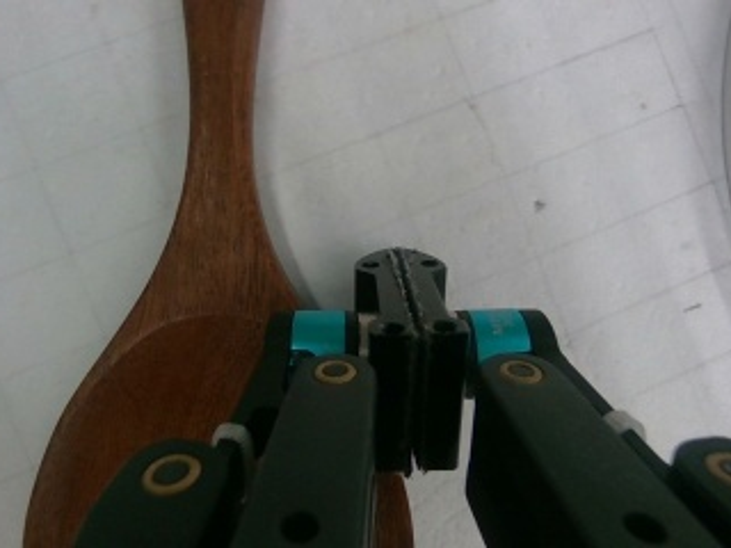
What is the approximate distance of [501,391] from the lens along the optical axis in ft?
0.21

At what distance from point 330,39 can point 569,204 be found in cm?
6.7

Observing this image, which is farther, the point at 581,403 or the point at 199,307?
the point at 199,307

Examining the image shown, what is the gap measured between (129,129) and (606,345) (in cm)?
11.8

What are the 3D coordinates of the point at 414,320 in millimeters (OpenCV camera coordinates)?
(7, 7, 77)

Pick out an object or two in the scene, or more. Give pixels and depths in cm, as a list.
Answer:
- spoon [204,229]: 9.5 cm

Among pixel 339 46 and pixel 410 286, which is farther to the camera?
pixel 339 46

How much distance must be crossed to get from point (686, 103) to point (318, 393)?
115mm

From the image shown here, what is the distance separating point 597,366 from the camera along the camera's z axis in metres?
0.12

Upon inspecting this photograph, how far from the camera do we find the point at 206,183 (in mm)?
96

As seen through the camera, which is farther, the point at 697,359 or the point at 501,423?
the point at 697,359

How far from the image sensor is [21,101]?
0.335 feet

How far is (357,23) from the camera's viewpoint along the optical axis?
4.39 inches

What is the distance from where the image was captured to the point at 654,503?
48 mm

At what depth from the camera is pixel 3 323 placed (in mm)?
101

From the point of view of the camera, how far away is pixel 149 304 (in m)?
0.09

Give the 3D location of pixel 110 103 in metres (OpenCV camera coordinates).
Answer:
(-0.055, -0.037, 0.104)

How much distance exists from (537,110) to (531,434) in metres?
0.09
